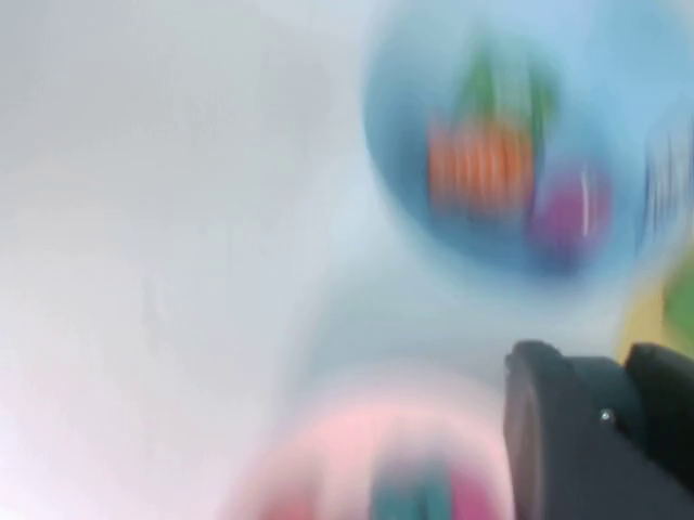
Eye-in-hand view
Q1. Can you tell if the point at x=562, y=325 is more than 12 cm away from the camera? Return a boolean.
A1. True

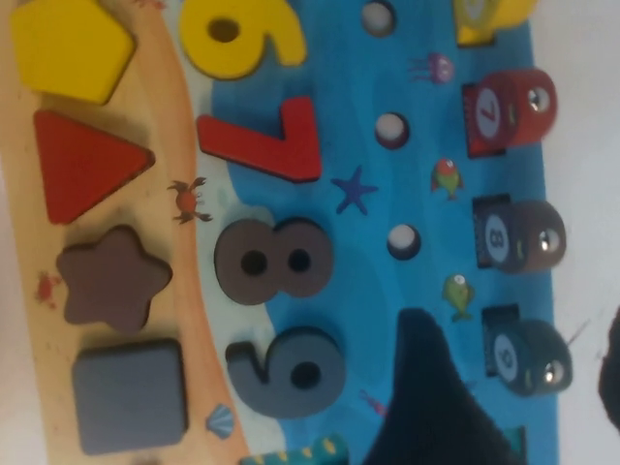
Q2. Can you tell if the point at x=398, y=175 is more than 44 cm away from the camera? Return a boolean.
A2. False

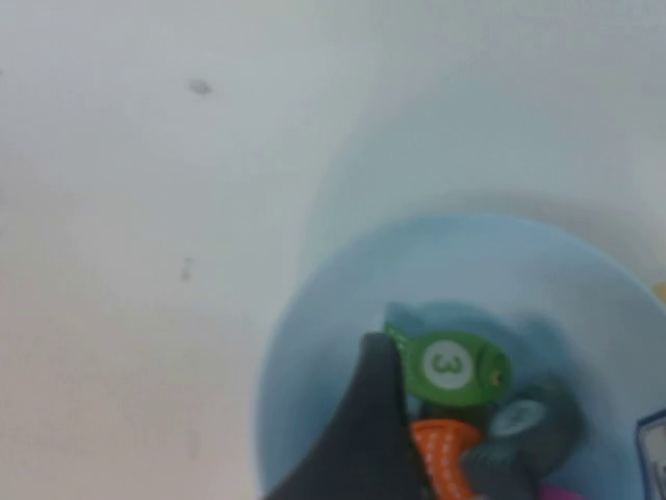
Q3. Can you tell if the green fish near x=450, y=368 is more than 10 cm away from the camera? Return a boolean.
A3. True

